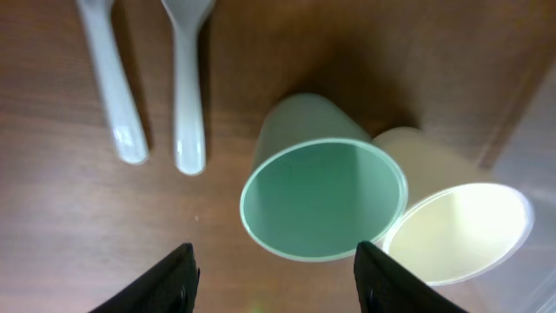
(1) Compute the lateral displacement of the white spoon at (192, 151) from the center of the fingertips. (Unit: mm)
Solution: Approximately 63 millimeters left.
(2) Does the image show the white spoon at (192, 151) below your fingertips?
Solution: No.
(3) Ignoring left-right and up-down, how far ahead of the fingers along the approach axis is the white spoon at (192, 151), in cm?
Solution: 11.5 centimeters ahead.
